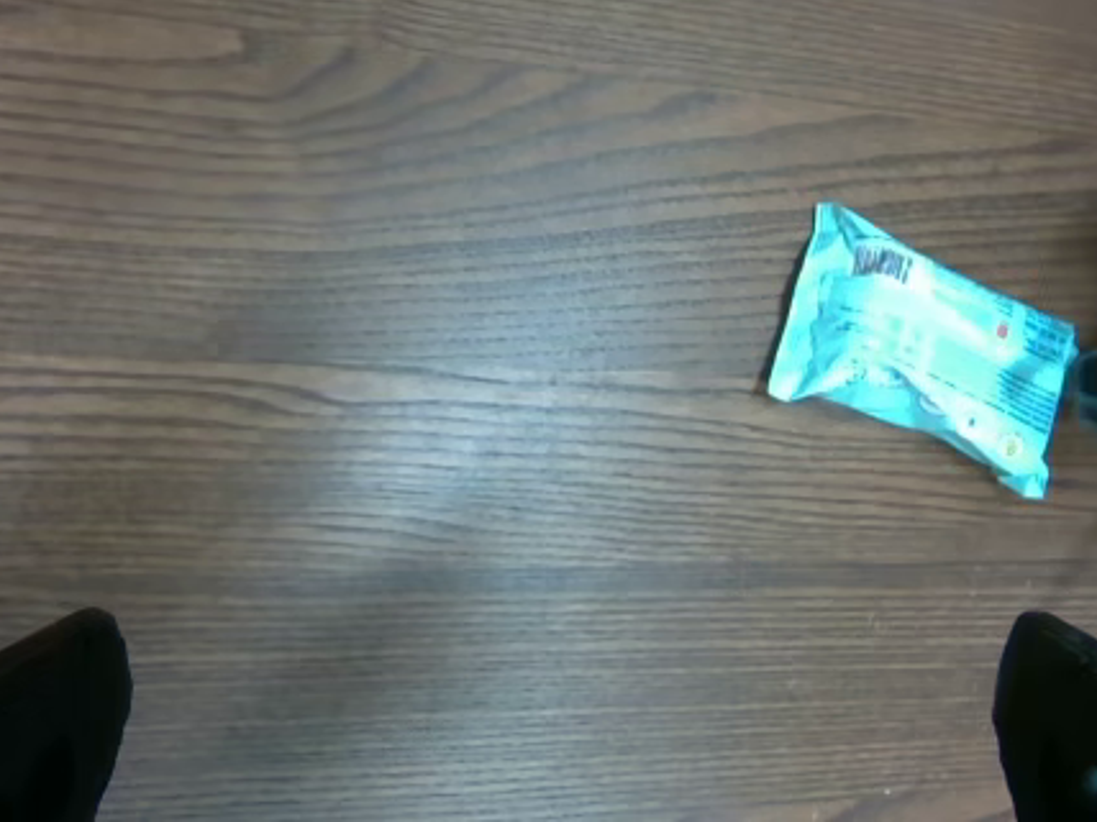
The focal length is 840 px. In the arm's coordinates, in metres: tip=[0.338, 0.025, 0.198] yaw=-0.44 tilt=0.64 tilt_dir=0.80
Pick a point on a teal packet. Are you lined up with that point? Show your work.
Teal packet: at (908, 344)
Spot straight below the gripper: (407, 542)
Error right in the image: about 0.201 m
Error up in the image: about 0.079 m
Image right, in the arm's axes = (cos(yaw), sin(yaw)) = (cos(-0.44), sin(-0.44)) = (0.905, -0.426)
Image up, in the arm's axes = (-sin(yaw), cos(yaw)) = (0.426, 0.905)
Move = error right * image right + error up * image up = 0.201 * (0.905, -0.426) + 0.079 * (0.426, 0.905) = (0.216, -0.014) m
New position = tip + move = (0.338, 0.025) + (0.216, -0.014) = (0.554, 0.011) m
Length of the move = sqrt(0.216^2 + (-0.014)^2) = 0.216 m
Lined up (within 0.02 m)? 0.216 >= 0.02, so no
